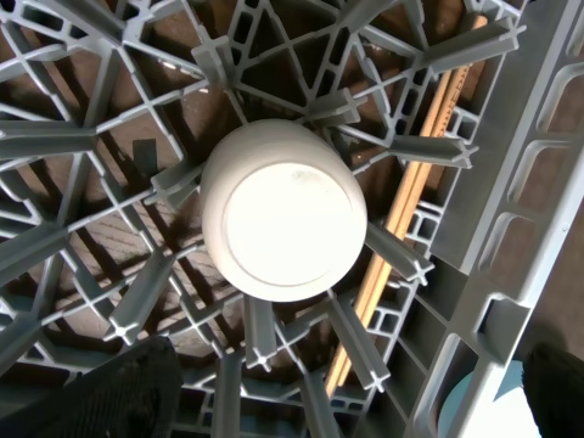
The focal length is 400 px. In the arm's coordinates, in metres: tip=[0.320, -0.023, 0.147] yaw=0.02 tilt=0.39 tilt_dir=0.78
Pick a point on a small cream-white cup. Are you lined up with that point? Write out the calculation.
Small cream-white cup: at (284, 209)
Where the gripper would land: (311, 288)
Offset right in the image ≈ -0.009 m
Offset up in the image ≈ 0.028 m
Image right, in the arm's axes = (cos(yaw), sin(yaw)) = (cos(0.02), sin(0.02)) = (1.000, 0.020)
Image up, in the arm's axes = (-sin(yaw), cos(yaw)) = (-0.020, 1.000)
Move = offset right × image right + offset up × image up = -0.009 × (1.000, 0.020) + 0.028 × (-0.020, 1.000) = (-0.010, 0.028) m
Target = tip + move = (0.320, -0.023) + (-0.010, 0.028) = (0.310, 0.005) m
Length of the move = √((-0.010)² + 0.028²) = 0.030 m
Lined up (within 0.02 m)? 0.030 ≥ 0.02, so no
